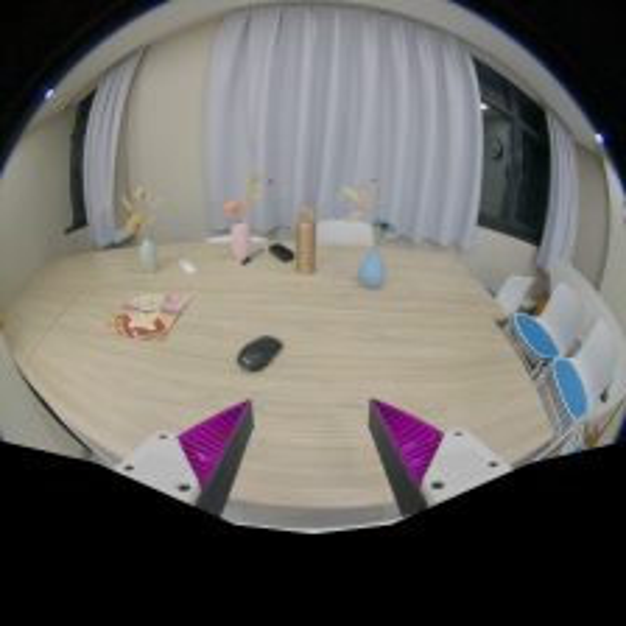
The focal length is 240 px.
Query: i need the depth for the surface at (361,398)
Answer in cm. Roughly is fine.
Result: Approx. 44 cm.
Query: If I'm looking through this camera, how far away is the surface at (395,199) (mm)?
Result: Approx. 1242 mm.
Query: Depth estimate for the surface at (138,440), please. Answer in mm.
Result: Approx. 306 mm.
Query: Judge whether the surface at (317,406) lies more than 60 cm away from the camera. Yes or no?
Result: No.
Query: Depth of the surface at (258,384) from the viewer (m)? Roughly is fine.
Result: Approx. 0.45 m.
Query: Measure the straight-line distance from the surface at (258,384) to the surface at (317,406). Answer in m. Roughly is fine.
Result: Approx. 0.12 m.
